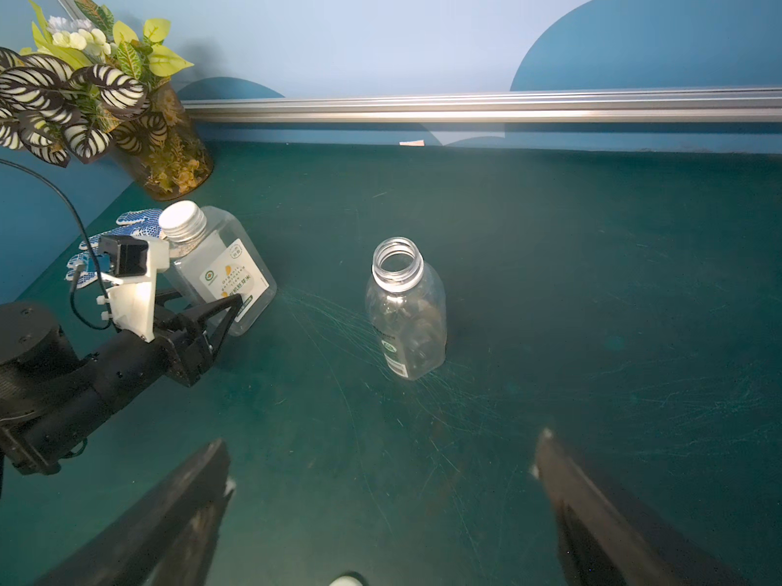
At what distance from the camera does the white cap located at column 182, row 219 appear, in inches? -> Maybe 13.2 inches.
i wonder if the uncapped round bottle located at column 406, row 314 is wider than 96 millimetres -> no
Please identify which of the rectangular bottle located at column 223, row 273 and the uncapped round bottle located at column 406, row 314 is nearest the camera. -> The uncapped round bottle is nearer the lens.
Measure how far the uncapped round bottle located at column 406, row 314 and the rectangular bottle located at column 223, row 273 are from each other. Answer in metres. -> About 0.230 metres, straight-line.
